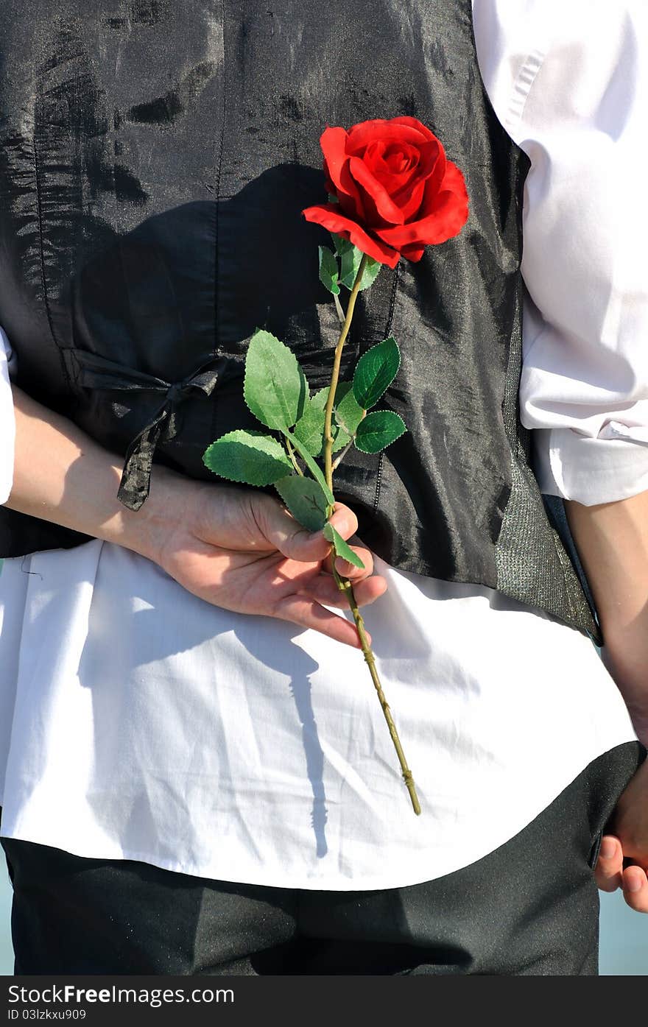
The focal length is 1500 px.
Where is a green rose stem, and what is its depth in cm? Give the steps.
Location: (340, 579)
Endpoints: (364, 254), (418, 813)
Apparent size = √((418 - 364)² + (813 - 254)²) = 562 px
Real size ≈ 36.2 cm
Depth = focal length · real size / apparent size = 1500 · 36.2 / 562 = 96.6 cm
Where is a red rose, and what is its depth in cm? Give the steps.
Location: (390, 189)
Endpoints: (320, 142), (458, 230)
Apparent size = √((458 - 320)² + (230 - 142)²) = 164 px
Real size ≈ 9.8 cm
Depth = focal length · real size / apparent size = 1500 · 9.8 / 164 = 89.6 cm
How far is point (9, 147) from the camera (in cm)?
97.9
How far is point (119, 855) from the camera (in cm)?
102.0
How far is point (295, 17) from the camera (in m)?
0.959
